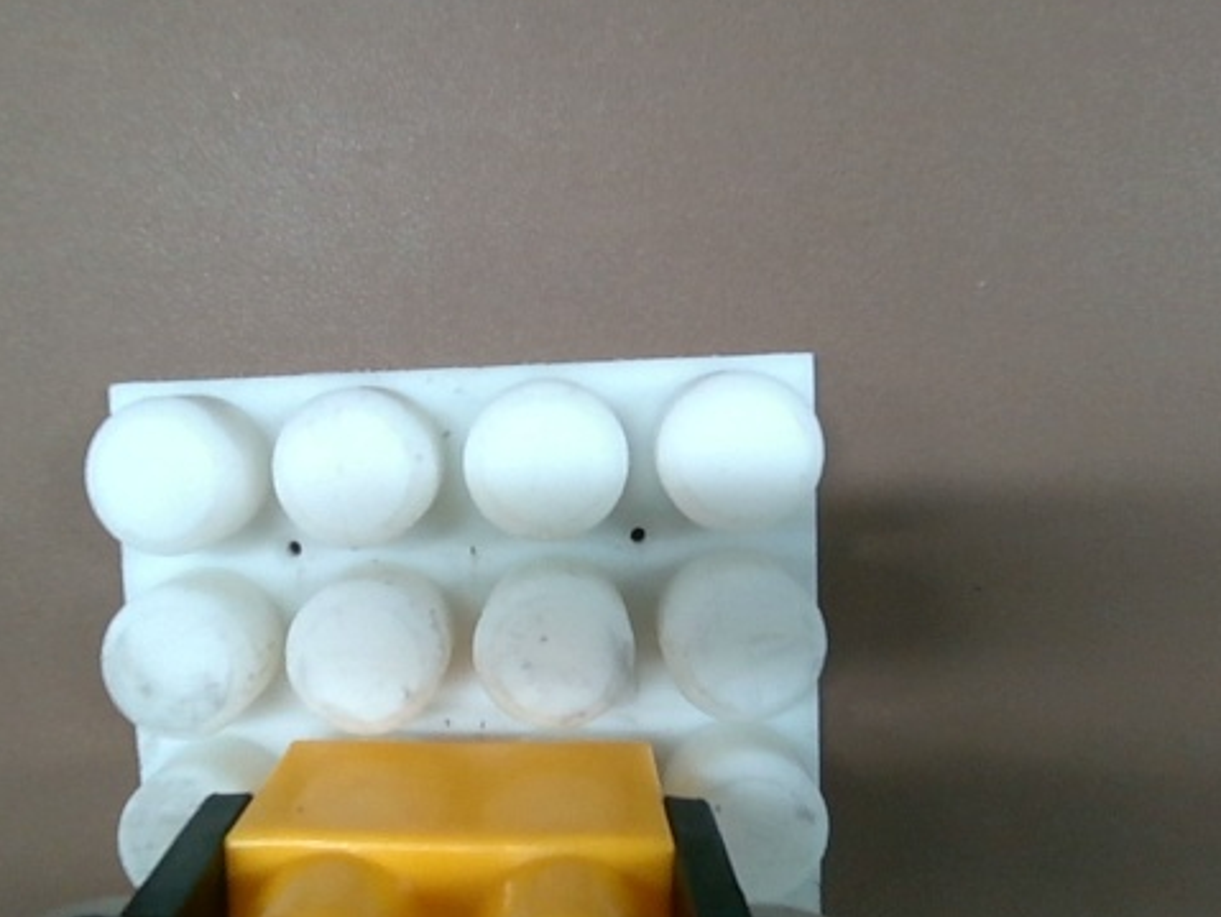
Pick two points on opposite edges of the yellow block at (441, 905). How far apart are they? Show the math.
Actual size ≈ 6.0 cm
Edge pixels: (233, 905), (667, 905)
Apparent size = 667 - 233 = 434 px
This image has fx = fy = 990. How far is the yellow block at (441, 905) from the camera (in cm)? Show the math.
Distance = focal length · actual size / apparent size = 990 · 6.0 / 434 = 13.7 cm
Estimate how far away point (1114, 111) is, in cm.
17.5
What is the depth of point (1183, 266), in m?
0.18
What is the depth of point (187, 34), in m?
0.18
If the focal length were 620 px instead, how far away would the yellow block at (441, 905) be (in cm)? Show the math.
Distance = focal length · actual size / apparent size = 620 · 6.0 / 434 = 8.6 cm
